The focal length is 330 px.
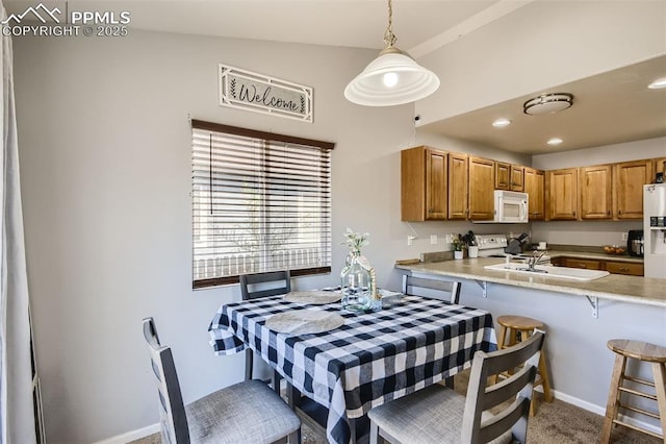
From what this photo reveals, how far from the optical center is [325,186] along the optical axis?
2.94 m

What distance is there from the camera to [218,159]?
7.79ft

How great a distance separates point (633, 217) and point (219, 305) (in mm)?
4747

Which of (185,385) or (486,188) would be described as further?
(486,188)

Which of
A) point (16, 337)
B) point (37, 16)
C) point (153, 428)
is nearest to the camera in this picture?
point (16, 337)

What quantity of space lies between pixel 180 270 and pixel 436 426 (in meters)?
1.76

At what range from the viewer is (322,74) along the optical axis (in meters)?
2.89

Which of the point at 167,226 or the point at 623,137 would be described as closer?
the point at 167,226

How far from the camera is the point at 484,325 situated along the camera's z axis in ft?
5.72

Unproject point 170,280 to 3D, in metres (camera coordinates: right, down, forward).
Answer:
(-1.07, 0.39, 2.18)

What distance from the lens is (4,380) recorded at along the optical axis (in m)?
1.34

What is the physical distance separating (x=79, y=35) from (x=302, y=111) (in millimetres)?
1490

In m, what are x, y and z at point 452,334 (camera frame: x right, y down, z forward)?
(0.57, 0.53, 1.57)

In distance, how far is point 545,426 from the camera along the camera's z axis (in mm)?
2180

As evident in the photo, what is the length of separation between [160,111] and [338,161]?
1468 millimetres

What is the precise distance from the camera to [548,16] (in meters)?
2.40

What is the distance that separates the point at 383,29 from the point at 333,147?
3.45 feet

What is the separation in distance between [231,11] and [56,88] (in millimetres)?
1101

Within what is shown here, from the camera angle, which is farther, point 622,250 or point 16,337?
point 622,250

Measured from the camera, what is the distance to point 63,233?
187 centimetres

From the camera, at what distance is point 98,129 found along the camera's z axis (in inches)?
77.3

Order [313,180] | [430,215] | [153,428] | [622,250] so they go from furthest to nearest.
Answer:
[622,250], [430,215], [313,180], [153,428]

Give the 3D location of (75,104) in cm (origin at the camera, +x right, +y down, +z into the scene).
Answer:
(-148, -67, 190)
